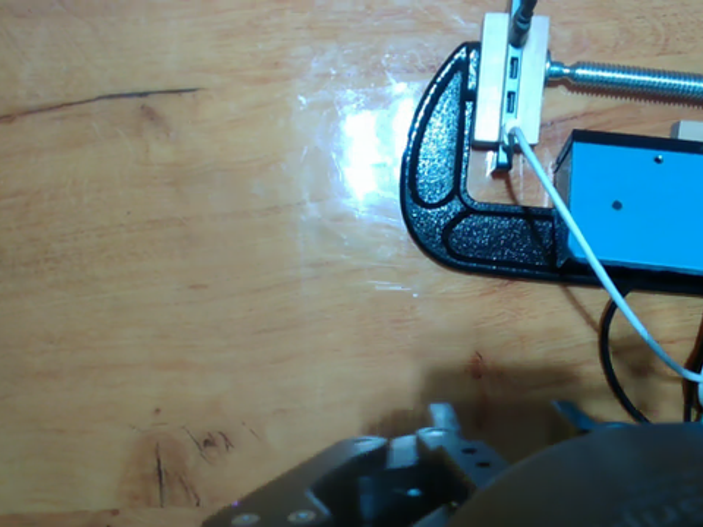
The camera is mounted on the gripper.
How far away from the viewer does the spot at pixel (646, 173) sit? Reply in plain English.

From the lens, the spot at pixel (646, 173) is about 36.6 cm away.

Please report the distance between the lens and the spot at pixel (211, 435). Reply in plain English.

The range from the camera to the spot at pixel (211, 435) is 44.2 cm.

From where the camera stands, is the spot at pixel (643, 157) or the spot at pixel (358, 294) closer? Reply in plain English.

Weighing the spot at pixel (643, 157) against the spot at pixel (358, 294) for camera distance, the nearer is the spot at pixel (643, 157).

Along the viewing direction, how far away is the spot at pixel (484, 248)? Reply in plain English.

The z-distance from the camera to the spot at pixel (484, 248) is 41.2 cm.

